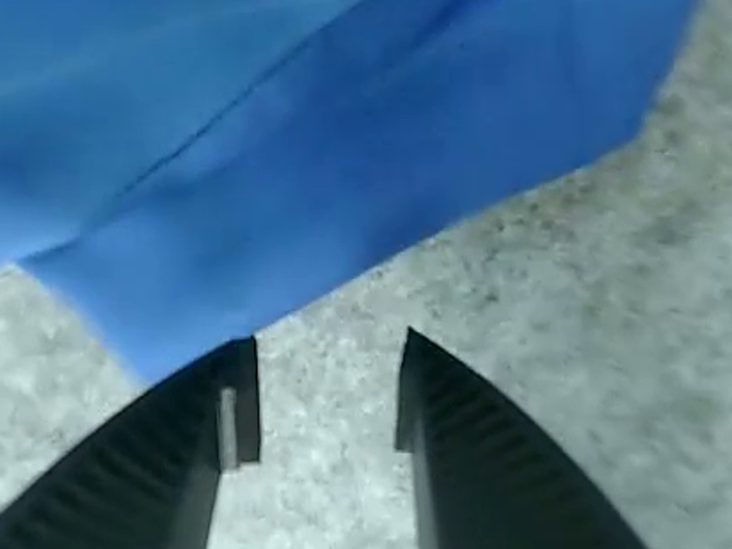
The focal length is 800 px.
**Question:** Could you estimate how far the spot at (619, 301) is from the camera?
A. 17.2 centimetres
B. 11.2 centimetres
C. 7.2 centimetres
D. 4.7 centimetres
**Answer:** A. 17.2 centimetres

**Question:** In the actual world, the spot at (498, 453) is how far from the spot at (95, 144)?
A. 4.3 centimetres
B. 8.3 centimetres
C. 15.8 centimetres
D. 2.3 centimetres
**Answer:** B. 8.3 centimetres

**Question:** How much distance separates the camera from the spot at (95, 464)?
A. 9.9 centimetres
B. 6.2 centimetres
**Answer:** A. 9.9 centimetres

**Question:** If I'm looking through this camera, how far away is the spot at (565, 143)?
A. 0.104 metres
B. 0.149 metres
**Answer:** B. 0.149 metres

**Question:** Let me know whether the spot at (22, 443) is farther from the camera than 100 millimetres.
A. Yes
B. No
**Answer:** A. Yes

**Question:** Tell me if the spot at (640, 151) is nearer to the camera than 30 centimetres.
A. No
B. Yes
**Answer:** B. Yes

